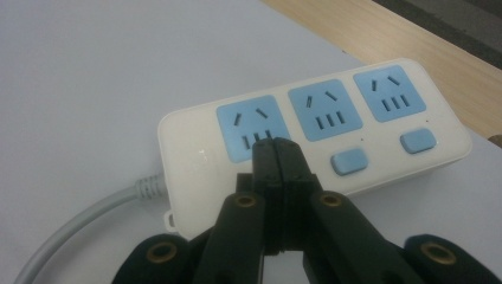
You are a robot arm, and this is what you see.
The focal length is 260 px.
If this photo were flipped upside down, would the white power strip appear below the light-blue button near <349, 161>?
Yes.
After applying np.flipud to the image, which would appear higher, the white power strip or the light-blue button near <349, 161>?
The light-blue button.
